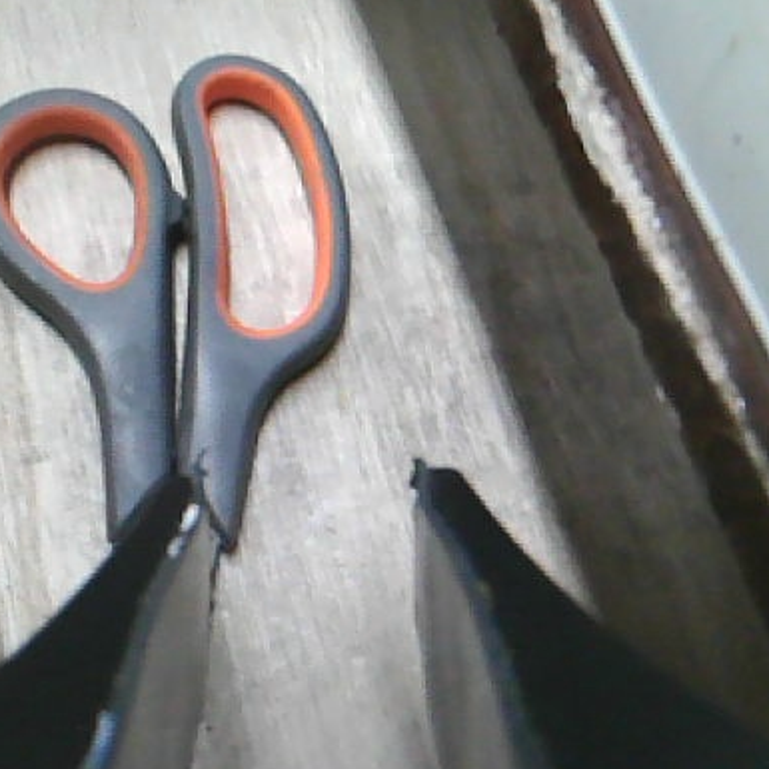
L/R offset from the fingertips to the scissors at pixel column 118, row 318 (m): left by 0.04
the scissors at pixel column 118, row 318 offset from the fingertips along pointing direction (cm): 7
